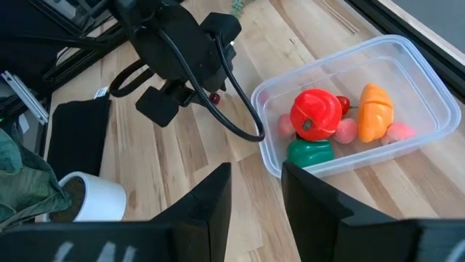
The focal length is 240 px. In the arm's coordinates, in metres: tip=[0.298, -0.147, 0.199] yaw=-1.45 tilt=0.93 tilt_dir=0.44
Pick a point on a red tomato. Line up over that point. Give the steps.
Red tomato: at (317, 109)
Spot straight below the gripper: (315, 226)
Gap right in the image ≈ 0.028 m
Gap up in the image ≈ 0.110 m
Image right, in the arm's axes = (cos(yaw), sin(yaw)) = (cos(-1.45), sin(-1.45)) = (0.121, -0.993)
Image up, in the arm's axes = (-sin(yaw), cos(yaw)) = (0.993, 0.121)
Move = gap right · image right + gap up · image up = 0.028 · (0.121, -0.993) + 0.110 · (0.993, 0.121) = (0.113, -0.014) m
New position = tip + move = (0.298, -0.147) + (0.113, -0.014) = (0.411, -0.161) m
Length of the move = √(0.113² + (-0.014)²) = 0.114 m
Already lined up (within 0.02 m)? 0.114 ≥ 0.02, so no
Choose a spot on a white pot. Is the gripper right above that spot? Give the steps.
White pot: at (104, 204)
Spot straight below the gripper: (315, 226)
Gap right in the image ≈ -0.308 m
Gap up in the image ≈ 0.041 m
Image right, in the arm's axes = (cos(yaw), sin(yaw)) = (cos(-1.45), sin(-1.45)) = (0.121, -0.993)
Image up, in the arm's axes = (-sin(yaw), cos(yaw)) = (0.993, 0.121)
Move = gap right · image right + gap up · image up = -0.308 · (0.121, -0.993) + 0.041 · (0.993, 0.121) = (0.003, 0.311) m
New position = tip + move = (0.298, -0.147) + (0.003, 0.311) = (0.301, 0.164) m
Length of the move = √(0.003² + 0.311²) = 0.311 m
Lined up (within 0.02 m)? 0.311 ≥ 0.02, so no
